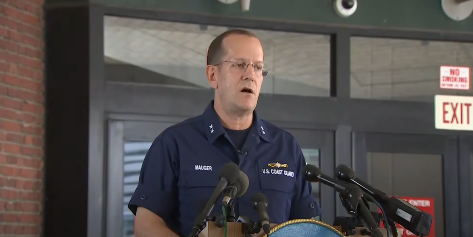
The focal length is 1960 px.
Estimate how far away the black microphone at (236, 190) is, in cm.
680.4
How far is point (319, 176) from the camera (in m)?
7.696
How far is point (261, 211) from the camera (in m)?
6.706
